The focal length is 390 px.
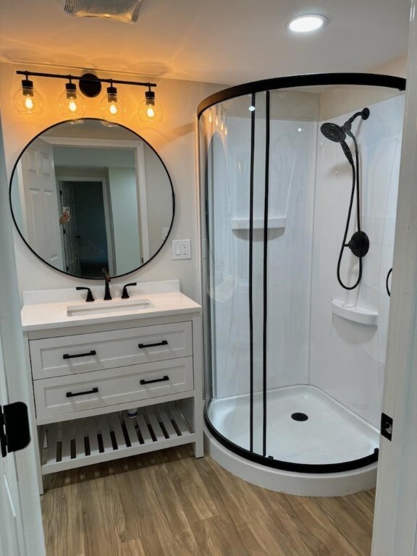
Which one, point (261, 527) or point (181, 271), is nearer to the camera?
point (261, 527)

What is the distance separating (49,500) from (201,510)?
31.2 inches

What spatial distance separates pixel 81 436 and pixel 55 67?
214cm

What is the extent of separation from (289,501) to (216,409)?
30.0 inches

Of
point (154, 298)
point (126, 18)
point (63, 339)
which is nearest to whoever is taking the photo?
point (126, 18)

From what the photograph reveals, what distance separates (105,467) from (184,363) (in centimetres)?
78

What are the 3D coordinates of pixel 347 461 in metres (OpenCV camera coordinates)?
(0.74, 0.97, 2.04)

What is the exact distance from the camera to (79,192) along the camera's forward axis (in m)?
2.31

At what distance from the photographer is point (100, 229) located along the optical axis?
2385mm

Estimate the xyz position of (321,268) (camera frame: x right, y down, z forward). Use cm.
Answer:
(77, -7, 265)

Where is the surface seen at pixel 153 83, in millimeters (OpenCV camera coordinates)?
(-333, -1183, 2359)

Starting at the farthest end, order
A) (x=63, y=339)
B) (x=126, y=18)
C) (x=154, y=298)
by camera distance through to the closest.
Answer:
1. (x=154, y=298)
2. (x=63, y=339)
3. (x=126, y=18)

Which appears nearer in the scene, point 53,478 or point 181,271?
point 53,478

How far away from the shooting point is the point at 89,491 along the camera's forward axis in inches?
81.3

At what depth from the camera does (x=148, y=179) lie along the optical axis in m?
2.45

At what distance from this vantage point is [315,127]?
240 cm

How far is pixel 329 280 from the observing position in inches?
103

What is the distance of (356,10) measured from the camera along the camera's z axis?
5.20 feet

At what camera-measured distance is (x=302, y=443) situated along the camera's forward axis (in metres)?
2.27

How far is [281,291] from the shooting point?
8.59ft

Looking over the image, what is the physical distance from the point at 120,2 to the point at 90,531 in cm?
226

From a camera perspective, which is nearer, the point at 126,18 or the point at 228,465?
the point at 126,18

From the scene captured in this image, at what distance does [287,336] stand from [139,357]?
111cm
